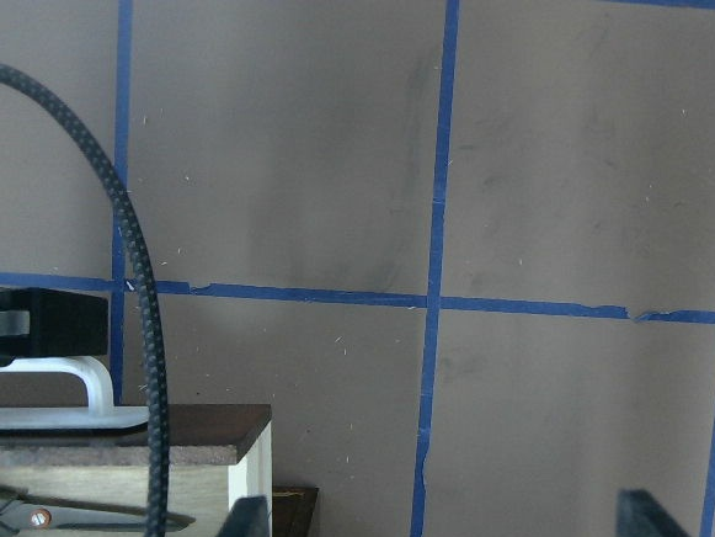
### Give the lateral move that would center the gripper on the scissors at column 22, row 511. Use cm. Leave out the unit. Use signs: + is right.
-22.5

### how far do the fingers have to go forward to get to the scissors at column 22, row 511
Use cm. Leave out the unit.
15.1

